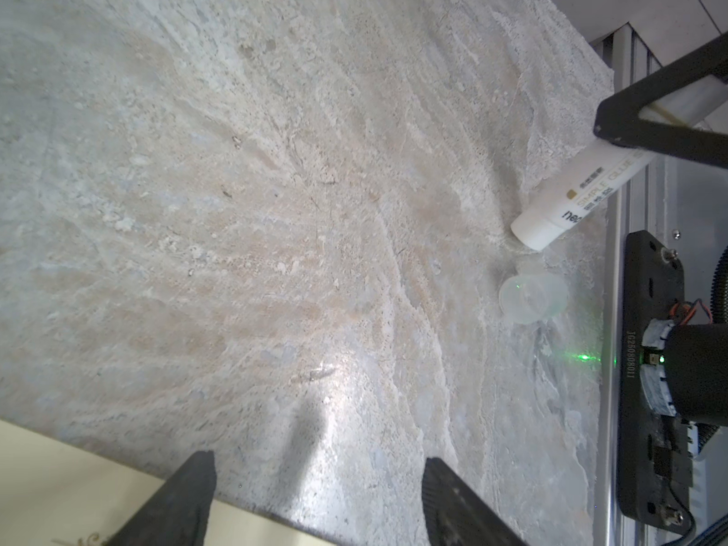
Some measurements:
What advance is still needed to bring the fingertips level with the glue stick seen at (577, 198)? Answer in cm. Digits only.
10.6
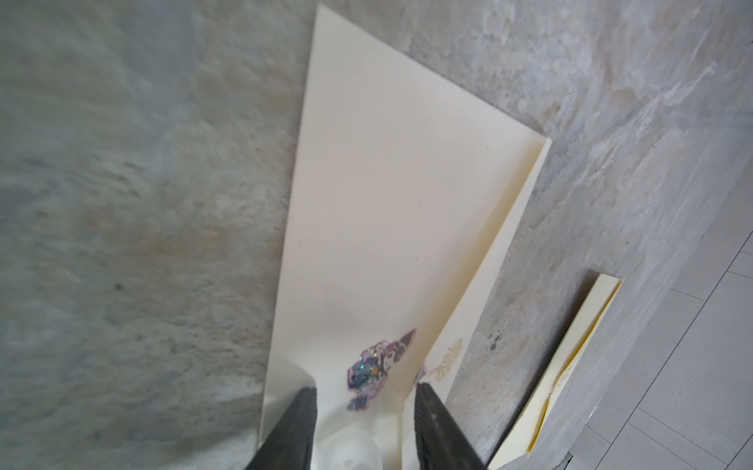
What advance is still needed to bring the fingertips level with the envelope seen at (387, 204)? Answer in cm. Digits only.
2.0
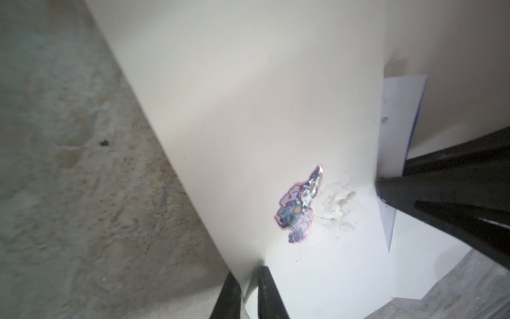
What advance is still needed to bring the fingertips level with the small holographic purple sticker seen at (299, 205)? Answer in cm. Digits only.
1.3
